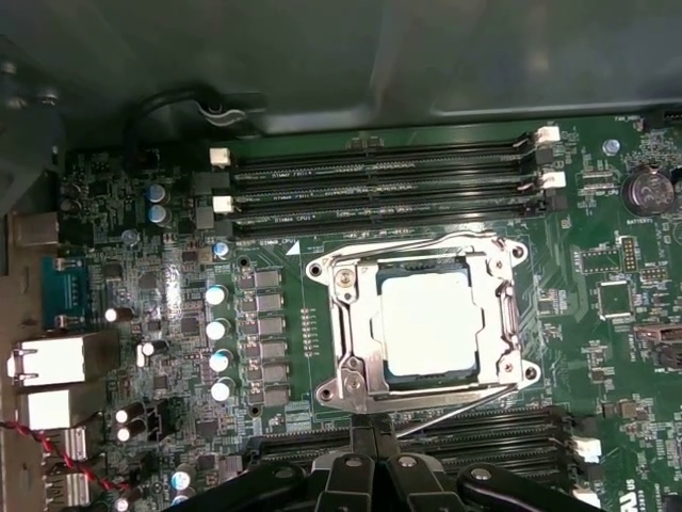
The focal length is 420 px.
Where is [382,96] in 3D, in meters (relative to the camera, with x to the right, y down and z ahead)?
(0.017, -0.067, 0.172)

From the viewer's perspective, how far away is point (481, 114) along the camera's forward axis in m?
0.193

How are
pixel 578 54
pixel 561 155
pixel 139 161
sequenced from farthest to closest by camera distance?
pixel 561 155
pixel 139 161
pixel 578 54

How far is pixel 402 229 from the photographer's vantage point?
19.3cm

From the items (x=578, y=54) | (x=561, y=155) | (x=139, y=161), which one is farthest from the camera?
(x=561, y=155)

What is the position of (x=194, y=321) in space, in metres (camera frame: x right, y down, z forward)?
(-0.065, 0.027, 0.187)

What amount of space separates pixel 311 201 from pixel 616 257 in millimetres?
147

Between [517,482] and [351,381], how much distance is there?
9.3 centimetres

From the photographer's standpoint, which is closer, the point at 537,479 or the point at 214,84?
the point at 214,84

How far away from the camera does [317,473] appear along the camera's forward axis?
109 mm

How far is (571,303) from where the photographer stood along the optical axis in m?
0.196

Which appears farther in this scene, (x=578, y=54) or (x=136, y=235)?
(x=136, y=235)

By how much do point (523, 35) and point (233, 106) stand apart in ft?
0.357

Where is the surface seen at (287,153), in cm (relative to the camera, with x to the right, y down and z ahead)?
(-2.5, -5.0, 19.4)

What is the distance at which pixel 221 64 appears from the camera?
14.0 centimetres

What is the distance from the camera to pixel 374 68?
15.0 cm

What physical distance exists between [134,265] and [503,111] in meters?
0.181

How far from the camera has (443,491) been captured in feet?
0.310

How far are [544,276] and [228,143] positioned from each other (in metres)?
0.159

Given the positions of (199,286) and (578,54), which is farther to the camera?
(199,286)

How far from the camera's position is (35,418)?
0.156m

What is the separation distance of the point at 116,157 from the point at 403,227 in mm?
135

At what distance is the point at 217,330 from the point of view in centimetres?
18.0
